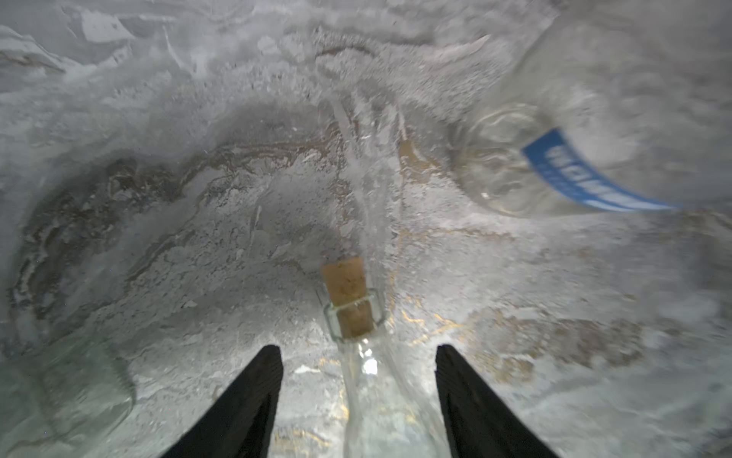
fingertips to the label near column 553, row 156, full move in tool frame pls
6.7 cm to the right / 6.5 cm up / 2.6 cm forward
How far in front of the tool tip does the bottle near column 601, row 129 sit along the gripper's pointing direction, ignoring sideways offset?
11.5 cm
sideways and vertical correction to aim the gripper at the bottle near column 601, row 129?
16.2 cm to the right / 5.9 cm up
